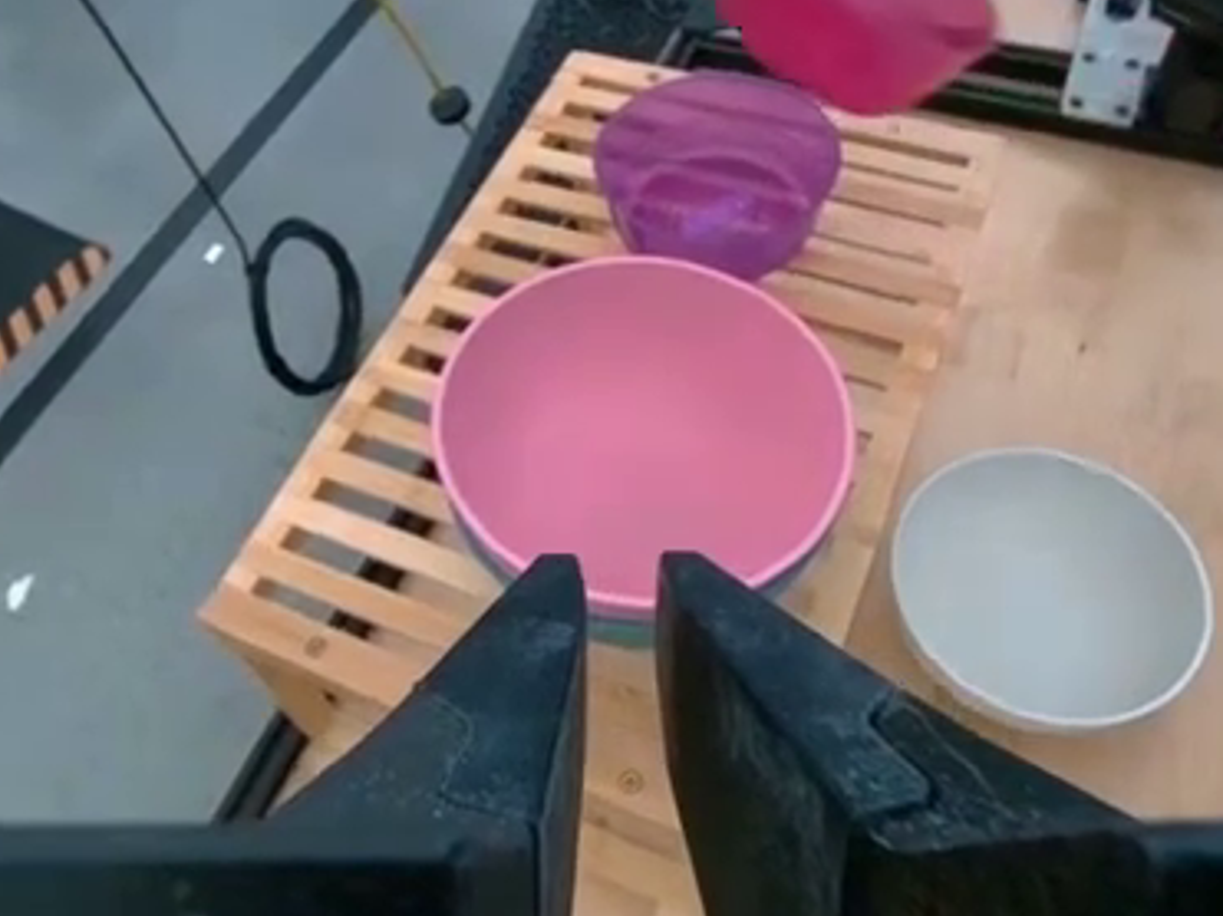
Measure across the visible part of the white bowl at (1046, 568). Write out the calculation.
Real span ≈ 14.7 cm
Opposite edges: (894, 589), (1208, 589)
Span in pixels = 1208 - 894 = 314 px
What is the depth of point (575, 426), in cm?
42.5
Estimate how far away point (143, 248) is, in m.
2.075
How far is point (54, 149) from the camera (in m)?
2.270
